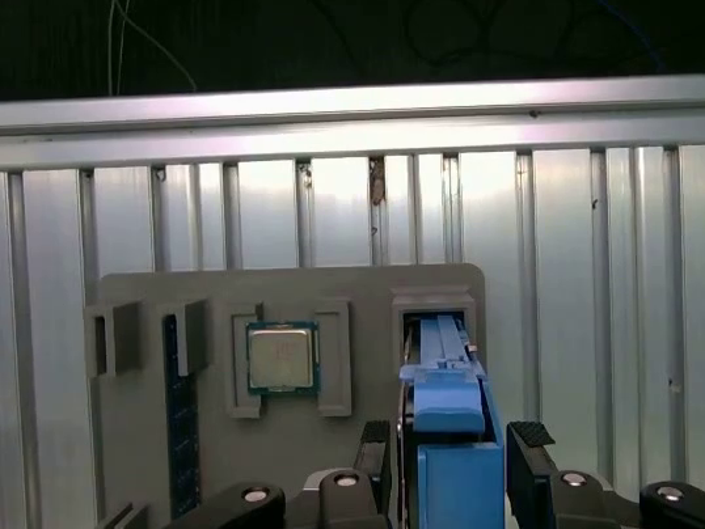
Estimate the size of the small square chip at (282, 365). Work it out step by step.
Actual span ≈ 3.6 cm
Opposite edges: (282, 322), (282, 393)
Span in the image = 393 - 322 = 71 px
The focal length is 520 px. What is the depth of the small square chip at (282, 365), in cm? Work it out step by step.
Distance from the camera = focal length × actual span / span in the image = 520 × 3.6 / 71 = 26.4 cm
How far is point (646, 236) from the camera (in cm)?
28.1
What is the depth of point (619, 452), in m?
0.282
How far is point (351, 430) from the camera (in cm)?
27.4
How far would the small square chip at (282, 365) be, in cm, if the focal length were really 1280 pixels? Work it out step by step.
Distance from the camera = focal length × actual span / span in the image = 1280 × 3.6 / 71 = 64.9 cm
